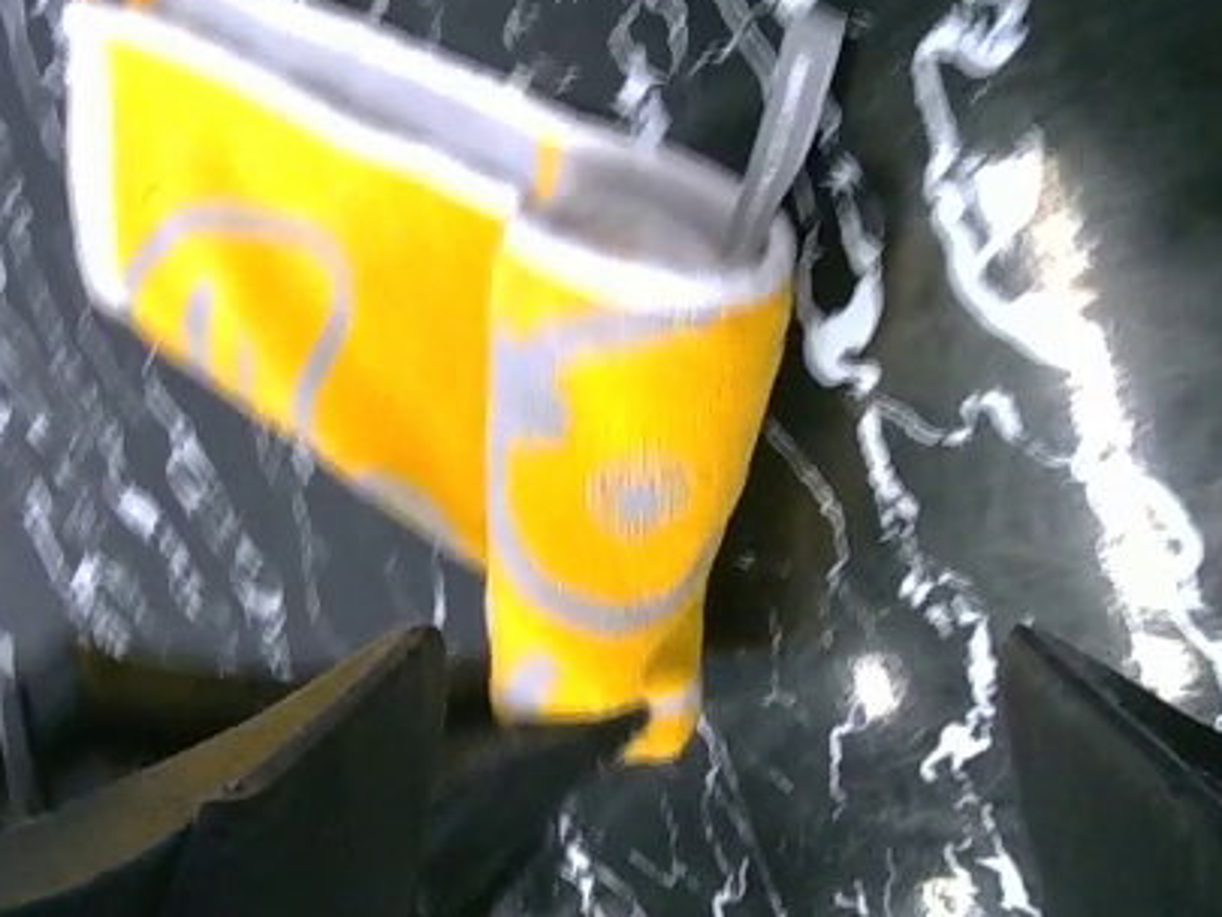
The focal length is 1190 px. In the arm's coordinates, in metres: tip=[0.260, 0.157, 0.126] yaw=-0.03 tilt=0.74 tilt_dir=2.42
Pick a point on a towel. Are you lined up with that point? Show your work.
Towel: pixel (511, 312)
Spot straight below the gripper: (1057, 398)
Offset right in the image: about -0.086 m
Offset up in the image: about 0.018 m
Image right, in the arm's axes = (cos(yaw), sin(yaw)) = (cos(-0.03), sin(-0.03)) = (1.000, -0.030)
Image up, in the arm's axes = (-sin(yaw), cos(yaw)) = (0.030, 1.000)
Move = offset right * image right + offset up * image up = -0.086 * (1.000, -0.030) + 0.018 * (0.030, 1.000) = (-0.085, 0.021) m
Target = tip + move = (0.260, 0.157) + (-0.085, 0.021) = (0.175, 0.178) m
Distance to move = sqrt((-0.085)^2 + 0.021^2) = 0.088 m
Lined up (within 0.02 m)? 0.088 >= 0.02, so no
